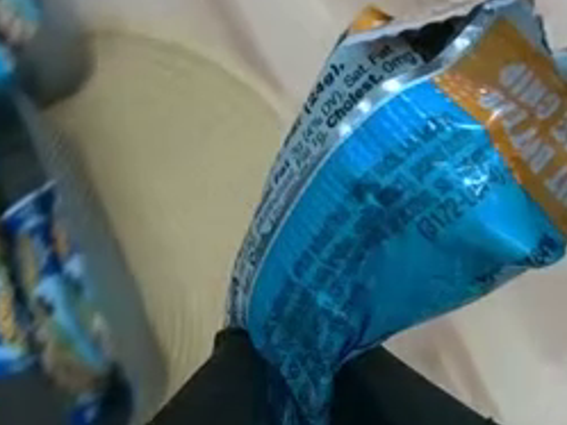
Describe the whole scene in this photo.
A crinkled blue and orange food wrapper with printed text is held up close to the camera by dark gripper fingers at the bottom. Behind it are a blurry, pale yellowish round surface and a light, pinkish-beige background. More colourful blue packaging is partly visible in a grey container along the left side.
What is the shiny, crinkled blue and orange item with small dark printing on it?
A snack packet or wrapper
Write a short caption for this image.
A gripper holds a crinkled blue and orange snack wrapper above a pale surface.
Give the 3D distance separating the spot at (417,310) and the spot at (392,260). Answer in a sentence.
I get 8 mm.
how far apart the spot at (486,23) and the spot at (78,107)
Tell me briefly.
About 386 mm.
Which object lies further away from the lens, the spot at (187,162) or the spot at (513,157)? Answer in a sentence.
The spot at (187,162) is further.
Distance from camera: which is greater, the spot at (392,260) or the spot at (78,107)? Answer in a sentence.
That would be the spot at (78,107).
